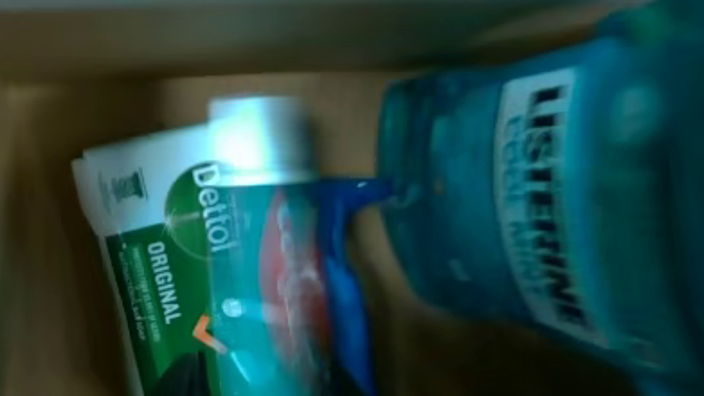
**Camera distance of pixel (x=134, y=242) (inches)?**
About 6.1 inches.

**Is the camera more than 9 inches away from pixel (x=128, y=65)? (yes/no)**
no

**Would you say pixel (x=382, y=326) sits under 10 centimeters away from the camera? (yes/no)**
no

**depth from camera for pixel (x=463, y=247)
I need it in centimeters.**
The depth is 16.1 centimeters.

